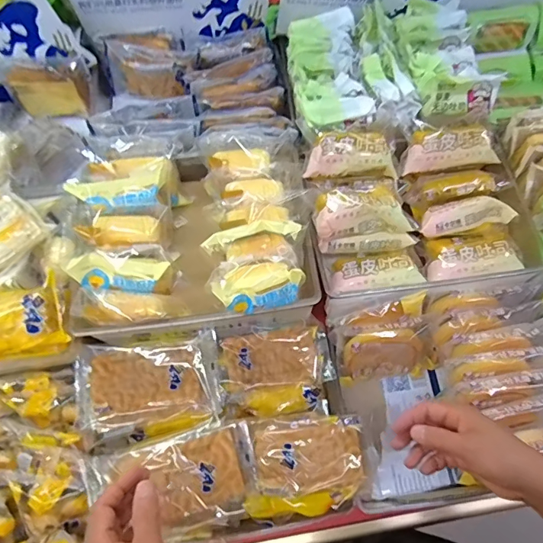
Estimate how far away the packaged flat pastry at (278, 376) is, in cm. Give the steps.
Opposite edges: (219, 363), (326, 363)
Real size ≈ 14.5 cm
Size in pixels = 326 − 219 = 107 px
Focal length ≈ 450 px
Depth = focal length × real size / size in pixels = 450 × 14.5 / 107 = 61.0 cm
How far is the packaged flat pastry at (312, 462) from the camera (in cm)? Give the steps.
Opposite edges: (249, 468), (365, 469)
Real size ≈ 13.9 cm
Size in pixels = √((365 − 249)² + (469 − 468)²) = 116 px
Depth = focal length × real size / size in pixels = 450 × 13.9 / 116 = 53.9 cm
